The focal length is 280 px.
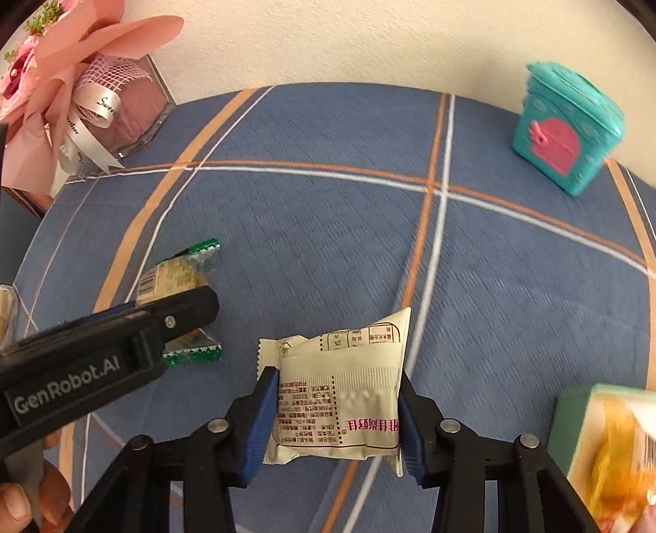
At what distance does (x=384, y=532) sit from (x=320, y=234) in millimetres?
163

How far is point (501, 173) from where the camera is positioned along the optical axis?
0.163 meters

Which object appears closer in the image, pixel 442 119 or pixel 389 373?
pixel 389 373

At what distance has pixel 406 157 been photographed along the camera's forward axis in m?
0.179

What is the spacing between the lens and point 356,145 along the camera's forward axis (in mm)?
192

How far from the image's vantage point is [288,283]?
14.8cm

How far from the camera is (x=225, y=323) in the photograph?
0.144m

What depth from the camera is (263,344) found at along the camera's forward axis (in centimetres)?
11.4

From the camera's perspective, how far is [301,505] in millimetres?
95

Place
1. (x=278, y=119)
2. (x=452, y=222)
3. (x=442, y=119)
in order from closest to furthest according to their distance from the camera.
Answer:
(x=452, y=222) → (x=442, y=119) → (x=278, y=119)

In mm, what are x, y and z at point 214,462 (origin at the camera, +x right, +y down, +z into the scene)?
(-29, 49, 53)

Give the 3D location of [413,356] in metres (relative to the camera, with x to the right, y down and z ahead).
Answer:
(0.040, 0.041, 0.120)

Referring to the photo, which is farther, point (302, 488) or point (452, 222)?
point (452, 222)

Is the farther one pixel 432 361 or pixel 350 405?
pixel 432 361

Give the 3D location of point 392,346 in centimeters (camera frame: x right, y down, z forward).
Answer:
(2.2, 2.7, 9.0)

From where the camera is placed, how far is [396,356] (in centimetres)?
8.9

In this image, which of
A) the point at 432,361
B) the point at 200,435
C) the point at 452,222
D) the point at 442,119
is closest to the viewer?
the point at 200,435

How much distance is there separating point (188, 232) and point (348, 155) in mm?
126

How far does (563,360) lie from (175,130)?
419mm

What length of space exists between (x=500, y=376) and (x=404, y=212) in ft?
0.340

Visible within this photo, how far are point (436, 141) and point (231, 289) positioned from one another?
178 millimetres

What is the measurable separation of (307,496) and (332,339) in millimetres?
81

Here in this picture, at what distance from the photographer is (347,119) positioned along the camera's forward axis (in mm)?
211
